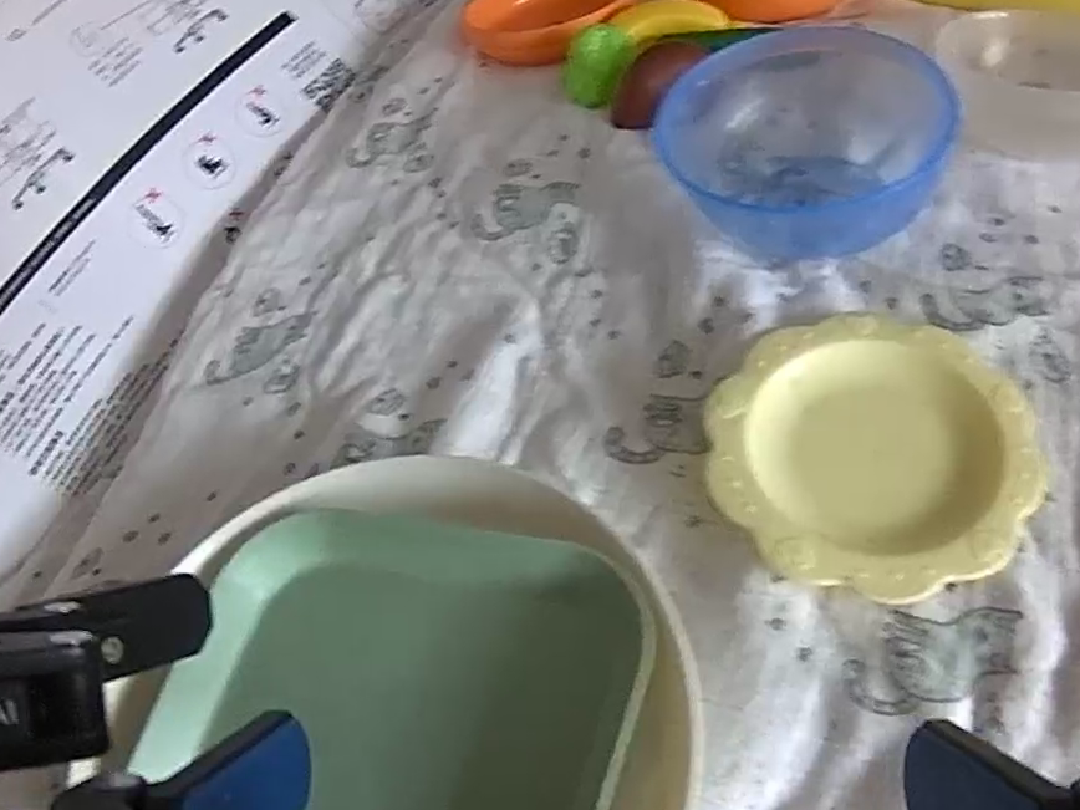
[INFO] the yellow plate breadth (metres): 0.098
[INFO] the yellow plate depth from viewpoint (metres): 0.258
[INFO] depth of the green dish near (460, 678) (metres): 0.242
